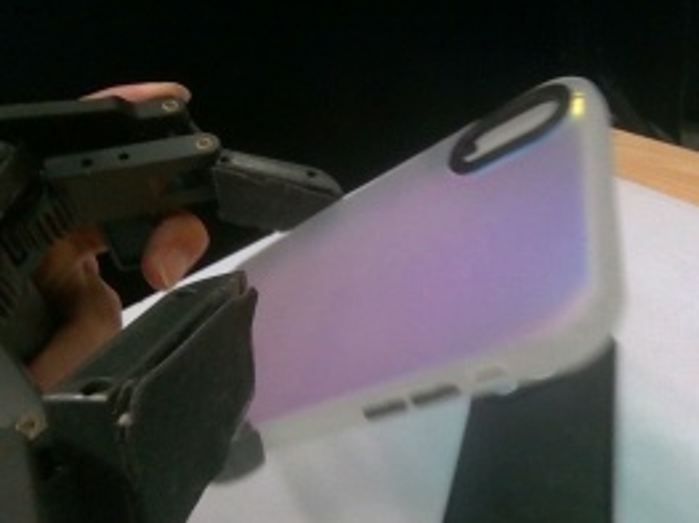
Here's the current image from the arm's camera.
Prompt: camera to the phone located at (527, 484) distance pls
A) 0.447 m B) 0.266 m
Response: B) 0.266 m

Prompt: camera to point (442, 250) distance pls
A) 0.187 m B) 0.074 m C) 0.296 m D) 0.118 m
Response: D) 0.118 m

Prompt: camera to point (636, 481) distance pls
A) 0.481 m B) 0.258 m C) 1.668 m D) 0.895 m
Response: B) 0.258 m

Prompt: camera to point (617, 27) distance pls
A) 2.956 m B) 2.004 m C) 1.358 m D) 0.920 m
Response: C) 1.358 m

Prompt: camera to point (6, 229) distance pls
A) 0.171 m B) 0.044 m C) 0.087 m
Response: A) 0.171 m

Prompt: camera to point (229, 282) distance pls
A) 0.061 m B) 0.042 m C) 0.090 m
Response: C) 0.090 m

